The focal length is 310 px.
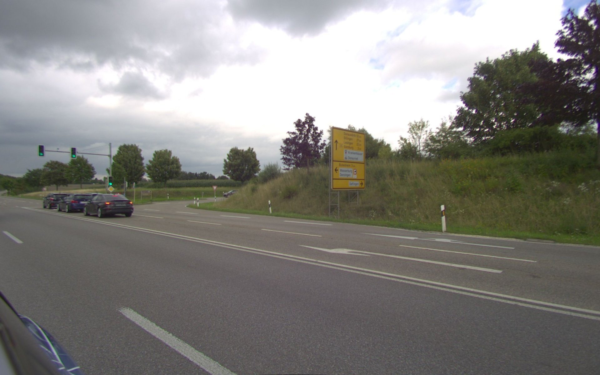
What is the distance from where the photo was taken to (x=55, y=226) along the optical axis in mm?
14255

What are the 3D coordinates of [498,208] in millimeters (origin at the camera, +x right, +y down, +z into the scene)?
(9802, 1055, 15042)

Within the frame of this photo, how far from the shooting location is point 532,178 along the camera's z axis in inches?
642

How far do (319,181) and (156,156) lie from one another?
194 feet

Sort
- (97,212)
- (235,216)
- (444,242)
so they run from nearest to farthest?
(444,242) < (97,212) < (235,216)

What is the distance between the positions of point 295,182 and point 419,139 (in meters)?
12.4

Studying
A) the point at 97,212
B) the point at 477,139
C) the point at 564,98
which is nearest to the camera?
the point at 564,98

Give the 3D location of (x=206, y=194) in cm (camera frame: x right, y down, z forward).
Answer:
(-1965, 171, 6918)

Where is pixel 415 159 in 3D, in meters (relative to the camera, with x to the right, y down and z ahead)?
(11.29, -2.48, 29.25)

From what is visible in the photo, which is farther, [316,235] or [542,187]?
[542,187]

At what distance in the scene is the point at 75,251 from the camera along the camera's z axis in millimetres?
7862

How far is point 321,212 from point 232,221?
7.61 meters

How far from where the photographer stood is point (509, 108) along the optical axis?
27.2 metres

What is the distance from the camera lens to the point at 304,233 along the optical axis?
1181cm

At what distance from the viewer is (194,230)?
1267 centimetres

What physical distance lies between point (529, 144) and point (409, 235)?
17.4m

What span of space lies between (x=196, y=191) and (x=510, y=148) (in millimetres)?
63861

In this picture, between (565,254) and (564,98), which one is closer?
(565,254)

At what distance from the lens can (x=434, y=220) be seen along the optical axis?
15895 millimetres

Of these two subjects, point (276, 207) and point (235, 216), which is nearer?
point (235, 216)

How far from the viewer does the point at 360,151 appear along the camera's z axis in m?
21.7

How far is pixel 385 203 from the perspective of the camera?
19.8 m

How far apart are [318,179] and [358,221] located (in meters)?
12.0
